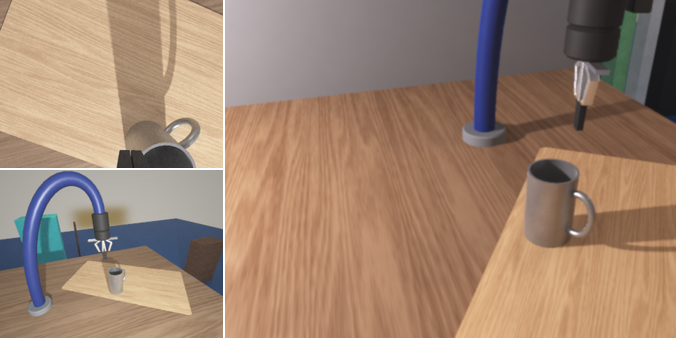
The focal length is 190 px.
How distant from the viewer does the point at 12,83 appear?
11.46 inches

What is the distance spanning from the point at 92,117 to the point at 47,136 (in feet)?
0.243

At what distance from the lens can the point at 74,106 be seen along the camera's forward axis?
0.959 ft

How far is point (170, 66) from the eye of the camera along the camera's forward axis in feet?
0.956

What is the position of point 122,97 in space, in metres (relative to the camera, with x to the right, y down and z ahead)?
(0.018, 0.022, 0.292)

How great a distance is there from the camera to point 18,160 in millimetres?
295

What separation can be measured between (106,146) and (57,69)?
143 millimetres

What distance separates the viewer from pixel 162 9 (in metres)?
0.289

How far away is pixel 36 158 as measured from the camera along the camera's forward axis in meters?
0.295

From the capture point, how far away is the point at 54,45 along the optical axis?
0.290 metres

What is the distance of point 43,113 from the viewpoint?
0.292 metres

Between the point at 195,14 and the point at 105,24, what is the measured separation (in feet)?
0.467

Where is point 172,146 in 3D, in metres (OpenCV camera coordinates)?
(0.086, 0.089, 0.258)

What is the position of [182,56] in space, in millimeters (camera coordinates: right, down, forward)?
(114, -43, 291)

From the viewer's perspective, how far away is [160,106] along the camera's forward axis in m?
0.293

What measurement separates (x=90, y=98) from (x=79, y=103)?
1.9cm
